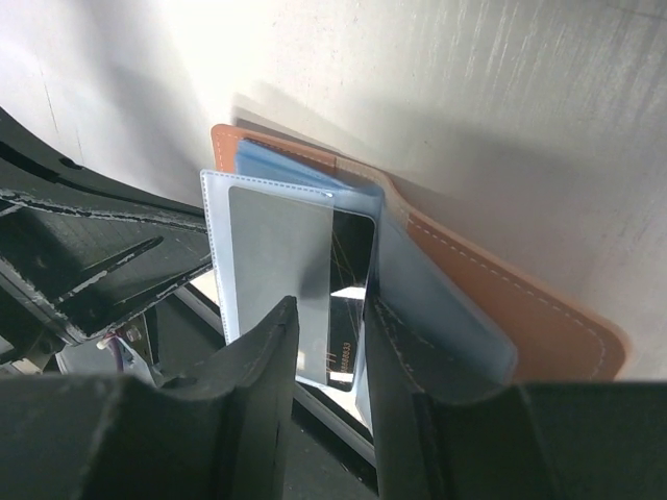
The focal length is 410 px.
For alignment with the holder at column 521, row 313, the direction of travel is right.
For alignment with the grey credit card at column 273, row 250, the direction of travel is left.
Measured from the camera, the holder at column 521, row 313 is 12 centimetres away.
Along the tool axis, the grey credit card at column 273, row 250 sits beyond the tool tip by 2 centimetres.
